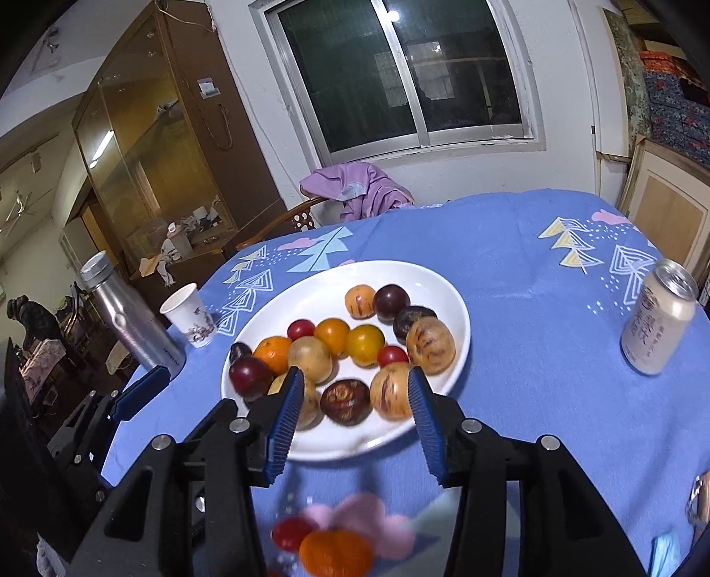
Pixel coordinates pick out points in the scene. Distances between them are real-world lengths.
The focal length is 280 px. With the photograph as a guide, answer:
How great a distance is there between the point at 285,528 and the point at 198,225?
1.688m

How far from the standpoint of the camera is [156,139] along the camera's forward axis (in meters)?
0.989

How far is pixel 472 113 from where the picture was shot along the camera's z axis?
3.437 feet

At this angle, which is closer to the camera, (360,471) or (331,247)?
(360,471)

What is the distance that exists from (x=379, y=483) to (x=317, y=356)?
4.69 inches

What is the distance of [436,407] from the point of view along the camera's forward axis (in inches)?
3.37

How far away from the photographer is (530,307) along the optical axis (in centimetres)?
25.0

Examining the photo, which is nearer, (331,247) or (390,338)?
(390,338)

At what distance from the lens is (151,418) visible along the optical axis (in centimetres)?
27.8

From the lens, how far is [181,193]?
1.269 m

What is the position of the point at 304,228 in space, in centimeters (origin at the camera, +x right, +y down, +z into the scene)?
(-22.3, -26.8, 119.1)

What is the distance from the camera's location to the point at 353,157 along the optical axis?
4.487ft

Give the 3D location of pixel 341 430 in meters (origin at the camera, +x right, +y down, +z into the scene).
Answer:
(-0.011, 0.115, 0.203)

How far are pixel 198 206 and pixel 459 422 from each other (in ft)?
5.622

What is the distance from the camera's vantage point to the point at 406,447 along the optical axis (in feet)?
0.602

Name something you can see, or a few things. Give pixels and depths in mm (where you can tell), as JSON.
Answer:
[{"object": "white plate", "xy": [422, 276], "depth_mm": 302}, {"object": "red tomato", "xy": [290, 534], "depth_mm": 124}, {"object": "loose orange", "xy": [335, 556]}]

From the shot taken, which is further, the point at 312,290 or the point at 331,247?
the point at 331,247

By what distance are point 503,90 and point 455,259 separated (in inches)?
47.56
